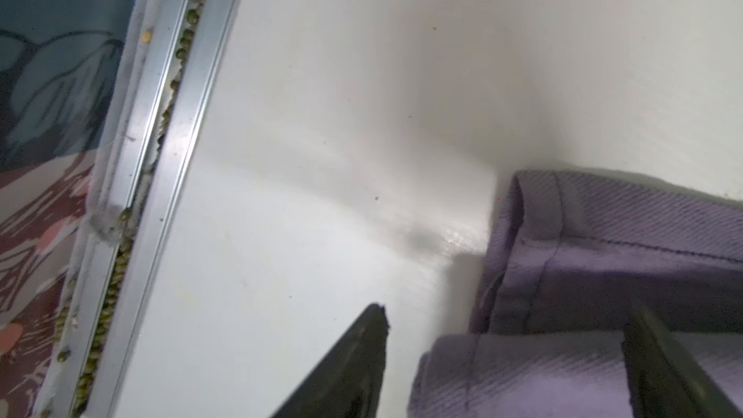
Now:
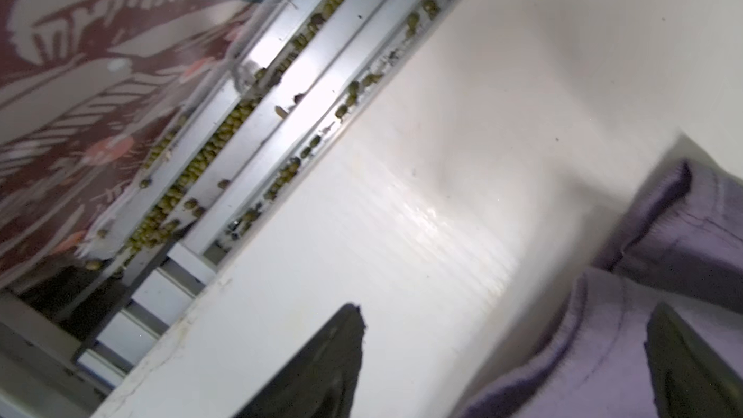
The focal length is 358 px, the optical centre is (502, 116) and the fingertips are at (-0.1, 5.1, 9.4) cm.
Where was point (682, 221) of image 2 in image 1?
[532, 248]
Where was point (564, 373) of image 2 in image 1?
out of view
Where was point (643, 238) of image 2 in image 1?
[505, 278]
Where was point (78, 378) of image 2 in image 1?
out of view
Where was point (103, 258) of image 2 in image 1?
out of view
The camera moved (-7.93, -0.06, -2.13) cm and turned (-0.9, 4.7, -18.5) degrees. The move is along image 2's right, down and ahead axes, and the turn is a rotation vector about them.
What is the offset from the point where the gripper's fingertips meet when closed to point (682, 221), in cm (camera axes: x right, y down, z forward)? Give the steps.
Match in image 1: (532, 248)
Lens distortion: small
Corrected for the turn = (532, 248) rotated by (0.9, -4.7, 18.5) degrees = (461, 240)
Parallax in x = 461 - 682 = -221 px
Pixels from centre = 461 - 502 = -41 px
Depth = (focal length × move right - pixels from centre × move ahead) / parallax = (358 × (-7.93) - (-41) × (-2.13)) / (-221) = (-2838.94 - 87.33) / (-221) = -2926.27 / (-221) = 13.2 cm
Right of the camera ≈ 6.6 cm
Down from the camera ≈ 3.7 cm
Offset = (right, down, depth) - fingertips = (6.6, 3.7, 13.2) - (-0.1, 5.1, 9.4) = (6.7, -1.4, 3.8) cm
If I closed now, would that point be between the fingertips? no
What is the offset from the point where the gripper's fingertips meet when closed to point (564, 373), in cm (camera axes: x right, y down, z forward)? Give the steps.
Match in image 1: out of view, so can't triangulate
Estimated depth ≈ 12.0 cm
Right of the camera ≈ 2.1 cm
Down from the camera ≈ 8.1 cm
Offset = (right, down, depth) - fingertips = (2.1, 8.1, 12.0) - (-0.1, 5.1, 9.4) = (2.2, 3.0, 2.6) cm
If I closed now, would that point be between the fingertips? no
